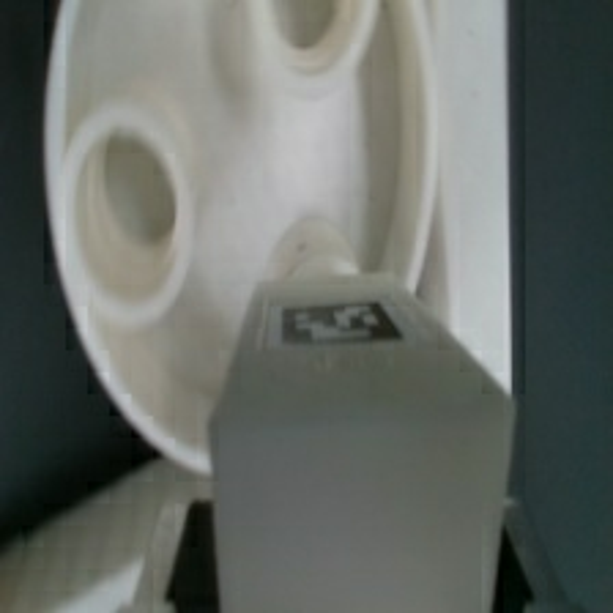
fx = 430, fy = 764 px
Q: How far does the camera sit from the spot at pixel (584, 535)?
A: 0.212 m
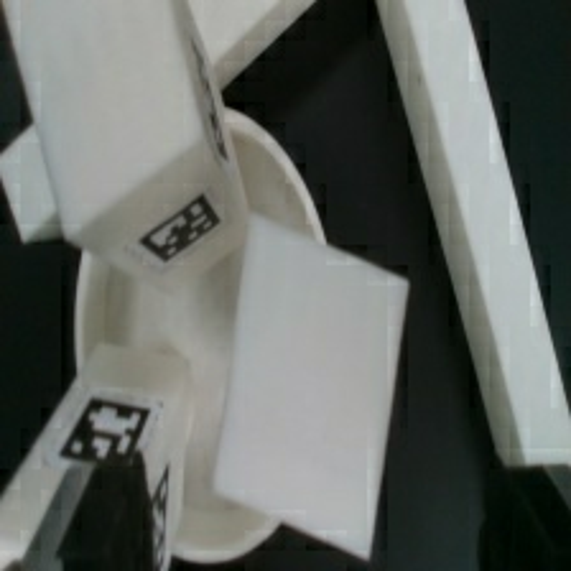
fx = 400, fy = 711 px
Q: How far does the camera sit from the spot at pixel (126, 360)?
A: 0.149 m
